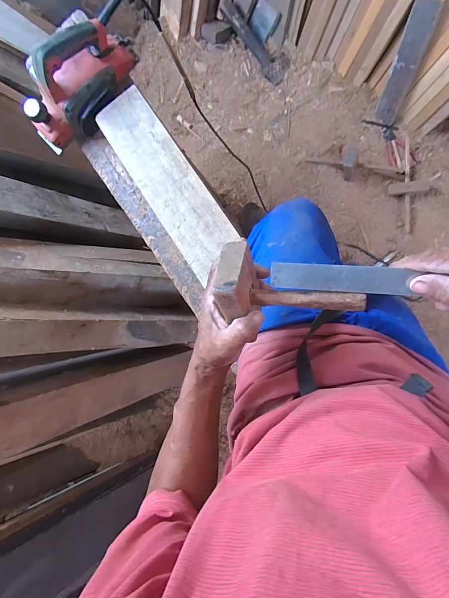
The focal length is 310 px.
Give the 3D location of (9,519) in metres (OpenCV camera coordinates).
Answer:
(-0.442, 0.454, 0.646)

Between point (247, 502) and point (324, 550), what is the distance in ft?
0.24

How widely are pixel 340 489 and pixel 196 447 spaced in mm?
187

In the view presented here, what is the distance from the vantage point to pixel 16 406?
58.7 centimetres

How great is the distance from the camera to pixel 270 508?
0.833 feet

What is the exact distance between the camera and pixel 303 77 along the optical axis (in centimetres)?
121.4

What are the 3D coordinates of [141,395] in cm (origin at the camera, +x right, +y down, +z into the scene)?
(-24.7, 29.0, 93.6)

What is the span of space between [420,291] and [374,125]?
115.5cm

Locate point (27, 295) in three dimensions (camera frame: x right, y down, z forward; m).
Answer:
(-0.427, -0.008, 0.679)

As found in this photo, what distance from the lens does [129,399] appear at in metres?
0.87

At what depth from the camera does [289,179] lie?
1.25 metres

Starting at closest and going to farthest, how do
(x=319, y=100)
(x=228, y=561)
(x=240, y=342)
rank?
(x=228, y=561) → (x=240, y=342) → (x=319, y=100)

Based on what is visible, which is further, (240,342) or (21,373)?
(21,373)

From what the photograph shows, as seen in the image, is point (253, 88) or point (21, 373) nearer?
point (21, 373)

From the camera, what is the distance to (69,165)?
1023 millimetres

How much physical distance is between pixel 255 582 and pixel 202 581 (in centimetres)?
3.9

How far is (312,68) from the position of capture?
1200 mm

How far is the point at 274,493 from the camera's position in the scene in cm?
26.9

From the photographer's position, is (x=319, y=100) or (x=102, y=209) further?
(x=319, y=100)

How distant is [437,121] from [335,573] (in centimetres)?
137.7

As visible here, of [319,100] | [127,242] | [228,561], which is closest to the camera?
[228,561]

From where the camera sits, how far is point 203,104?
1.25 metres

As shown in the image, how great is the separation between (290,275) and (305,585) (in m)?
0.25
